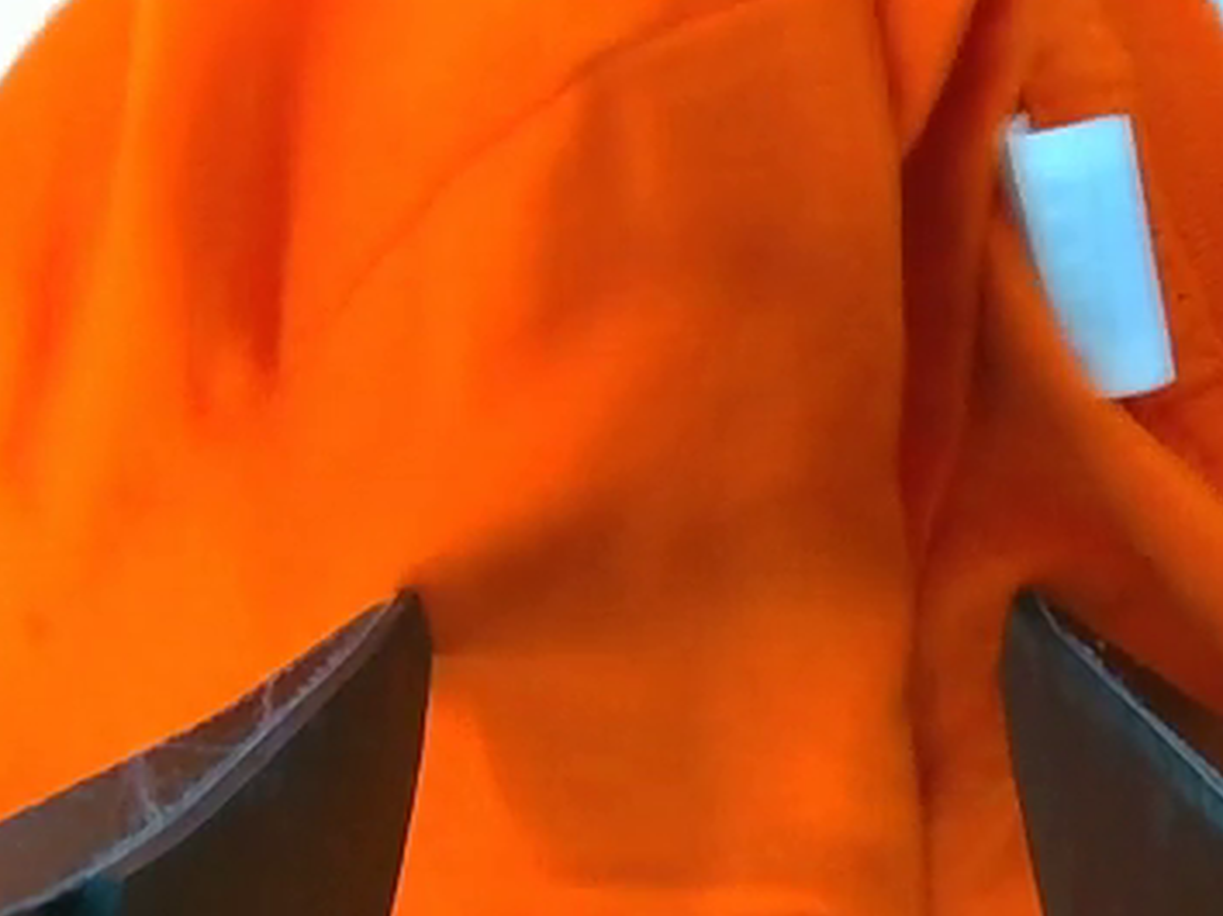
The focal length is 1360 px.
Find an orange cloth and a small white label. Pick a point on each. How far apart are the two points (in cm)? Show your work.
Orange cloth: at (485, 219), depth ≈ 14.0 cm
Small white label: at (1076, 178), depth ≈ 13.4 cm
Difference in the image plane ≈ 6.0 cm
Depth difference = 14.0 − 13.4 = 0.6 cm
Straight-line distance = √(difference in the image plane² + depth difference²) = √(6.0² + 0.6²) = 6.0 cm
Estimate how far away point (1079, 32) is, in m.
0.14
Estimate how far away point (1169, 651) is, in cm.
13.7
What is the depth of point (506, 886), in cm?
15.2
